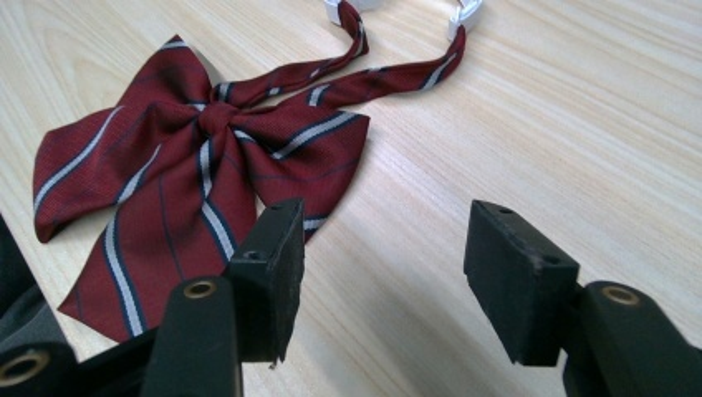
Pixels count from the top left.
Pixel (439, 153) has a depth from the camera of 0.15 meters.
Pixel (353, 151) has a depth from the camera of 0.15 meters.
Pixel (373, 282) has a depth from the camera of 0.13 meters.
Pixel (648, 98) has a depth from the camera of 0.15 meters.
Pixel (646, 194) has a depth from the camera of 0.13 meters.
Pixel (73, 298) has a depth from the camera of 0.14 meters.
